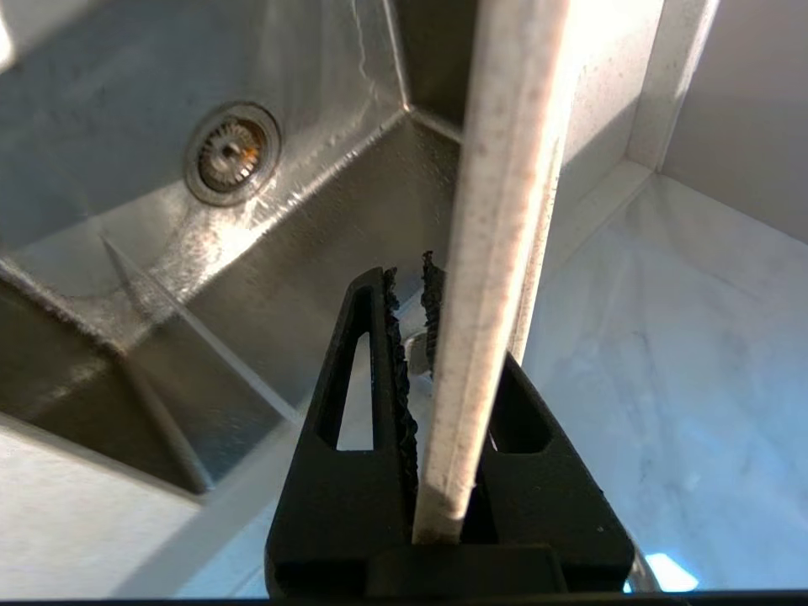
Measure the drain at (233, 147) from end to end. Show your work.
Actual size ≈ 11.2 cm
Opposite edges: (219, 205), (245, 104)
Apparent size = sqrt((245 - 219)^2 + (205 - 104)^2) = 104 px
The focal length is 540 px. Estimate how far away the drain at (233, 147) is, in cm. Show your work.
Distance = focal length * actual size / apparent size = 540 * 11.2 / 104 = 58.2 cm
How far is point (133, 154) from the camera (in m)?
0.496
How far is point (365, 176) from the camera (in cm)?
67.1
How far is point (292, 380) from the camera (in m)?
0.573
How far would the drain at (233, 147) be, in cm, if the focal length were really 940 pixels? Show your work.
Distance = focal length * actual size / apparent size = 940 * 11.2 / 104 = 101.2 cm
